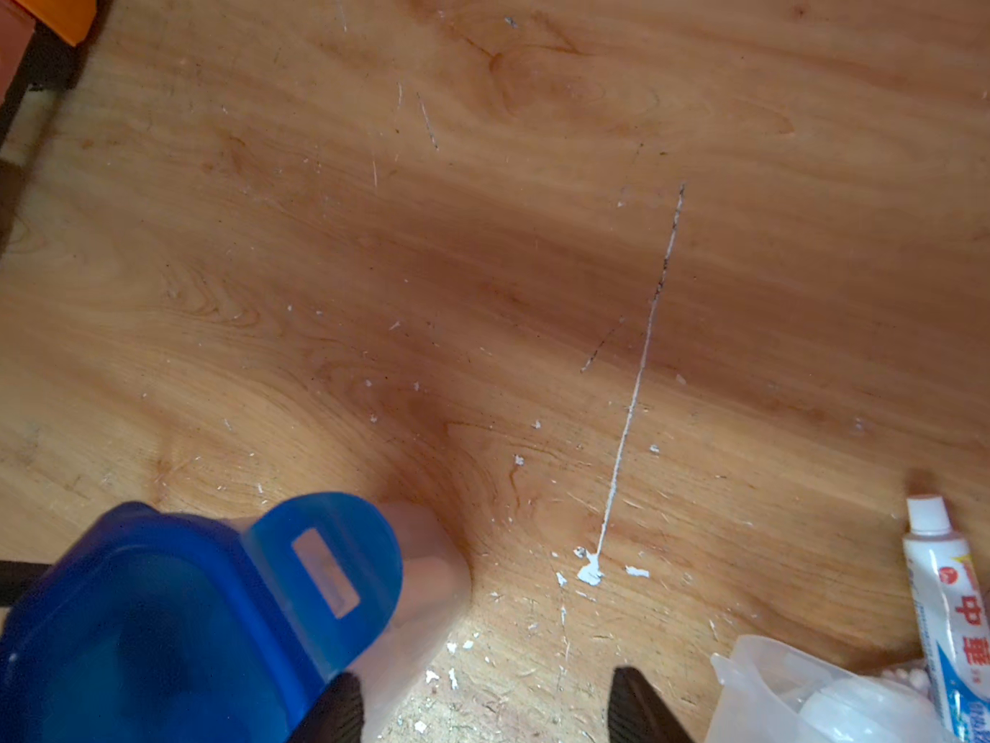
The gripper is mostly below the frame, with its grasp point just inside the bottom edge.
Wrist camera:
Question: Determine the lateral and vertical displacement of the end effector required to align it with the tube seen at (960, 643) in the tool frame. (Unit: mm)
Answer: 174 mm right; 61 mm down

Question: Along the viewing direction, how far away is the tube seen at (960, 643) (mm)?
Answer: 179 mm

